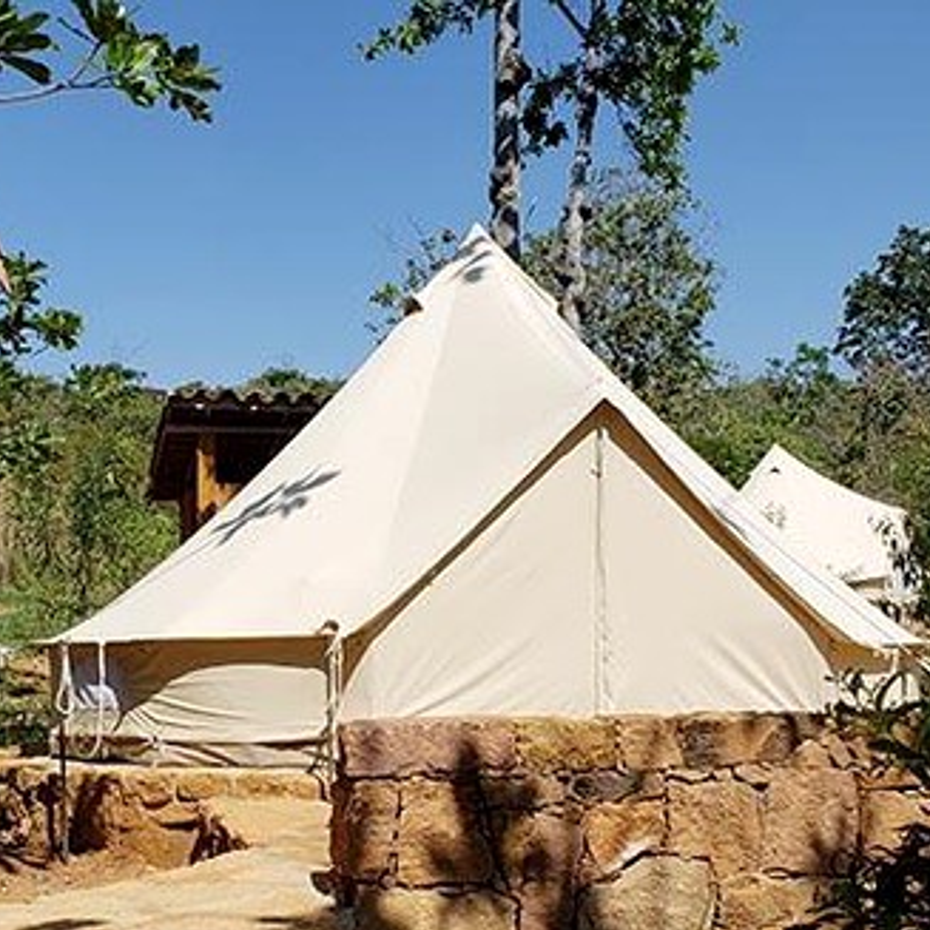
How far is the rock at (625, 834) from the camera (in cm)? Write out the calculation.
Opposite edges: (584, 834), (664, 834)
Actual size ≈ 21.3 cm
Size in the image = 664 - 584 = 80 px
Focal length ≈ 1570 px
Depth = focal length × actual size / size in the image = 1570 × 21.3 / 80 = 418.0 cm
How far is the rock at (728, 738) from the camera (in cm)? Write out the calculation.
Opposite edges: (678, 744), (795, 734)
Actual size ≈ 31.7 cm
Size in the image = √((795 - 678)² + (744 - 734)²) = 117 px
Depth = focal length × actual size / size in the image = 1570 × 31.7 / 117 = 425.4 cm
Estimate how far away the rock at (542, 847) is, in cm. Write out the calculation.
Opposite edges: (501, 847), (580, 847)
Actual size ≈ 20.6 cm
Size in the image = 580 - 501 = 79 px
Depth = focal length × actual size / size in the image = 1570 × 20.6 / 79 = 409.4 cm
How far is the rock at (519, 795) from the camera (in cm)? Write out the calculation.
Opposite edges: (478, 793), (569, 793)
Actual size ≈ 23.8 cm
Size in the image = 569 - 478 = 91 px
Depth = focal length × actual size / size in the image = 1570 × 23.8 / 91 = 410.6 cm
